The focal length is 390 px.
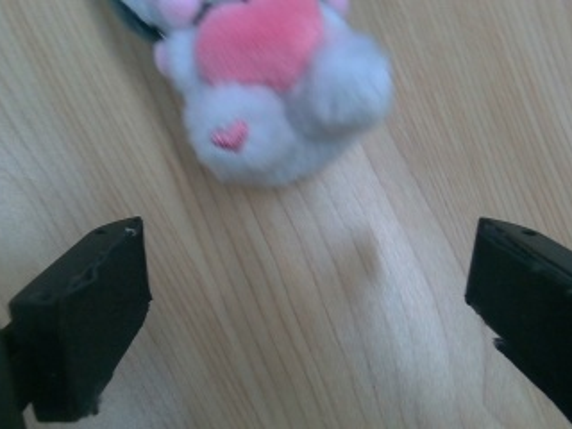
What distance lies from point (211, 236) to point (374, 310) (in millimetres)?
62

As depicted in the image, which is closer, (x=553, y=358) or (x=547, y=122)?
(x=553, y=358)

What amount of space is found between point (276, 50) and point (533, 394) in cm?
14.6

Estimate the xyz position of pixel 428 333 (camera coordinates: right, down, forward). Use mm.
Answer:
(50, 42, 139)

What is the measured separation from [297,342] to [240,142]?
0.072 m

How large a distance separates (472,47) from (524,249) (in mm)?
100

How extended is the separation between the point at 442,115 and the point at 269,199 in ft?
0.232

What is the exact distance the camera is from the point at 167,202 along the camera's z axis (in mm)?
132

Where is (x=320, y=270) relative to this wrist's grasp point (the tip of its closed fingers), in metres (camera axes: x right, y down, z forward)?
(0.007, 0.013, 0.024)

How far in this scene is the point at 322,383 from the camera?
134 mm

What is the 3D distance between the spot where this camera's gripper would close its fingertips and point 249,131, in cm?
3.3

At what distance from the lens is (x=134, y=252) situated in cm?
8.7

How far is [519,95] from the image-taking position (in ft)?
0.482

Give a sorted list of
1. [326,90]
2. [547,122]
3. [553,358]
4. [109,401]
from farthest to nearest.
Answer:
[547,122] > [109,401] > [326,90] > [553,358]

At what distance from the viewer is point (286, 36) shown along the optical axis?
0.323ft

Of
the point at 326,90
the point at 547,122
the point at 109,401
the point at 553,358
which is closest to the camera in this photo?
the point at 553,358

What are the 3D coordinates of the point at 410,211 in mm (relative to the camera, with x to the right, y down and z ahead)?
(44, -1, 140)

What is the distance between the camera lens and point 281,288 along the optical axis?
0.442ft

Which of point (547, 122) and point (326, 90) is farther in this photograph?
point (547, 122)

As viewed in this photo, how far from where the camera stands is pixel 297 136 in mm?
107

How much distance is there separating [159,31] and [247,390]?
0.119 meters

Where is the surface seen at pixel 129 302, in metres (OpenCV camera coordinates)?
(-0.034, 0.019, 0.084)

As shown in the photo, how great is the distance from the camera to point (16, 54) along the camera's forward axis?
130 millimetres

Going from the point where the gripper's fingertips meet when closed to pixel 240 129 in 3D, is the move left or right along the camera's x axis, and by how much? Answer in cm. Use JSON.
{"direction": "left", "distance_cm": 1.7}

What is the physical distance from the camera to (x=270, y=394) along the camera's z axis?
133 mm

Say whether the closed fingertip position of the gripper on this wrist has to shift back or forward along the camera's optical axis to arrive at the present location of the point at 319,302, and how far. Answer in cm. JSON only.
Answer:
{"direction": "forward", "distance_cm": 2.3}
